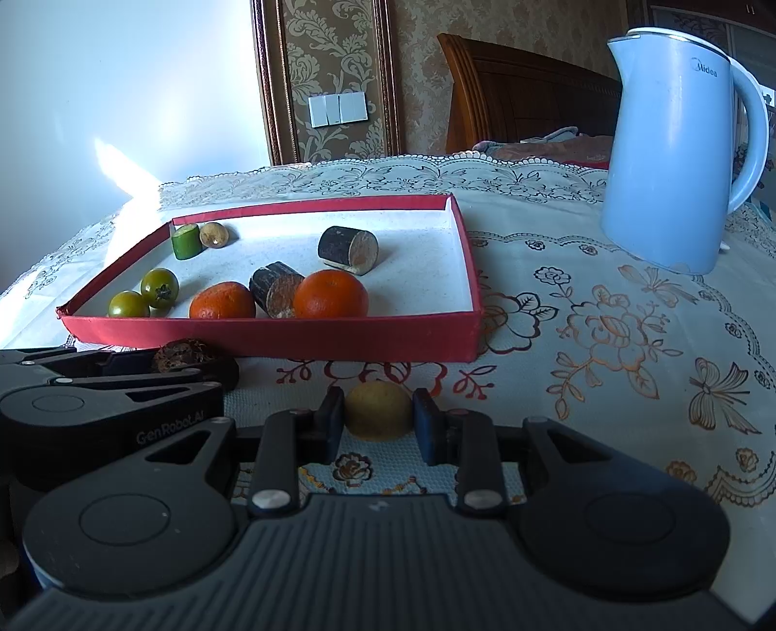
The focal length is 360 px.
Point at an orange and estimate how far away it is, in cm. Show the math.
Location: (327, 292)
Opposite edges: (295, 293), (367, 293)
Size in pixels = 367 - 295 = 72 px
Physical size ≈ 4.1 cm
Depth = focal length · physical size / size in pixels = 360 · 4.1 / 72 = 20.5 cm
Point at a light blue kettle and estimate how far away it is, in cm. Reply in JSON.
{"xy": [669, 198], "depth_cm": 23.4}
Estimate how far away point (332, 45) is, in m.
0.798
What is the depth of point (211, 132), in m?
0.799
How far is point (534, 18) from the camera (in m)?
1.128
